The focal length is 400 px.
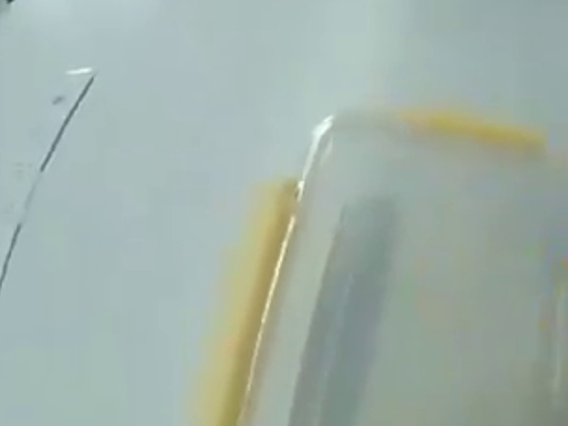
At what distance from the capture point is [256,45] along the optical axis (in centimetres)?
31.5

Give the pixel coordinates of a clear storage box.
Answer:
(456, 309)

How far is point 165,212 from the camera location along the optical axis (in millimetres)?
266

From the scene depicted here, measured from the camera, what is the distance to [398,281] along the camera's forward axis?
8.11 inches

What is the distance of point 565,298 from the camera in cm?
17.6

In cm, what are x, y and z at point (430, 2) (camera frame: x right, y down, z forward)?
(11.6, -19.1, 29.6)

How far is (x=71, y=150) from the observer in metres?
0.328

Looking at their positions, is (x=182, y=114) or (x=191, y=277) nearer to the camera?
(x=191, y=277)

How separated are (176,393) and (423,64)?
0.278m

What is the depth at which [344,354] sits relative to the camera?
198 mm

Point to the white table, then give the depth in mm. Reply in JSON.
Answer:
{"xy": [232, 10], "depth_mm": 350}

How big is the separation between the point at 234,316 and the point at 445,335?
11.9 centimetres

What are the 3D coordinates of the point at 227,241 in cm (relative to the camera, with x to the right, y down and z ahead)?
(-3.6, 1.7, 24.3)

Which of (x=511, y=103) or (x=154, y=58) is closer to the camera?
(x=511, y=103)

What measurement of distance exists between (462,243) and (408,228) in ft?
0.106

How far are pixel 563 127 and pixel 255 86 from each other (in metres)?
0.226

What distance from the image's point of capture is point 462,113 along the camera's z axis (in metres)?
0.240

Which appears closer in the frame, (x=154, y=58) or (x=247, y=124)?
(x=247, y=124)

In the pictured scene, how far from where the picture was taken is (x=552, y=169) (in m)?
0.209
